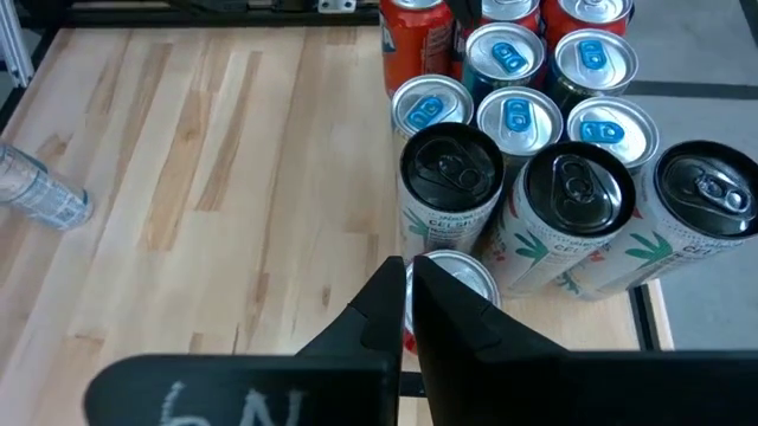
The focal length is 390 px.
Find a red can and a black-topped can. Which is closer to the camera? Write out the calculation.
Red can: at (417, 19), depth ≈ 30.1 cm
Black-topped can: at (451, 173), depth ≈ 20.5 cm
Depths: 20.5 < 30.1
Answer: black-topped can
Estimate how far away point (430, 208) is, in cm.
19.7
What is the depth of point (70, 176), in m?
0.461
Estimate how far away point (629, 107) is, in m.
0.236
